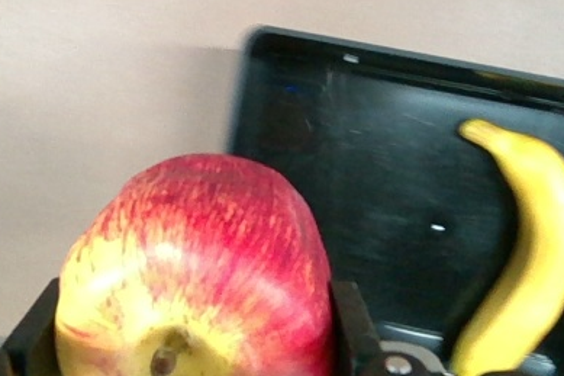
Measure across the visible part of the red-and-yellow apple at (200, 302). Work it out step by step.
True size ≈ 6.4 cm
Edge pixels: (58, 302), (331, 302)
Apparent size = 331 − 58 = 273 px
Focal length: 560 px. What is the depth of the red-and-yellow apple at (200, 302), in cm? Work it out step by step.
Distance from the camera = focal length × true size ÷ apparent size = 560 × 6.4 ÷ 273 = 13.1 cm
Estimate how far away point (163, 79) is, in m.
0.438
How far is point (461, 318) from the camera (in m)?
0.422
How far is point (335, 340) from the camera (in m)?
0.139
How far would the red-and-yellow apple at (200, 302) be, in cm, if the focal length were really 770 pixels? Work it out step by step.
Distance from the camera = focal length × true size ÷ apparent size = 770 × 6.4 ÷ 273 = 18.1 cm
